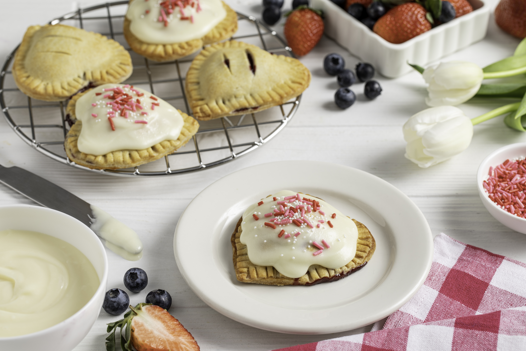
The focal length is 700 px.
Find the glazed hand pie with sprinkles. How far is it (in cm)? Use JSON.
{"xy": [297, 242], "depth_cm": 46.5}
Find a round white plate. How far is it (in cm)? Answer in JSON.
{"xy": [316, 300], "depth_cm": 45.9}
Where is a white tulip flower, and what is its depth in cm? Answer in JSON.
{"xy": [436, 135], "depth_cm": 53.9}
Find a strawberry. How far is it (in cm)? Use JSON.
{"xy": [303, 29], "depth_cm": 67.4}
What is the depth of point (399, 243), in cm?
48.3
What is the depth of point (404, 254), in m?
0.47
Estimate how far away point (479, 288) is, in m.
0.47
